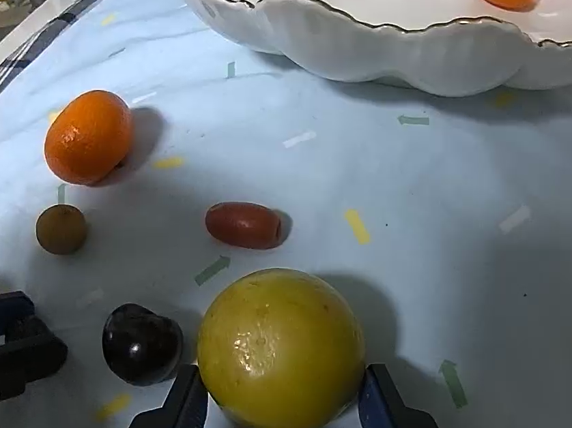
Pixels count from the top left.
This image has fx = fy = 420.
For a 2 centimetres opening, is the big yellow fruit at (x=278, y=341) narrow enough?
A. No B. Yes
A.
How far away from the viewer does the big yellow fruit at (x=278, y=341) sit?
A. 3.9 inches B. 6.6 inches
A.
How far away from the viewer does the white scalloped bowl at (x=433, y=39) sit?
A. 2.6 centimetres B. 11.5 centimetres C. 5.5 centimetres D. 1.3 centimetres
B.
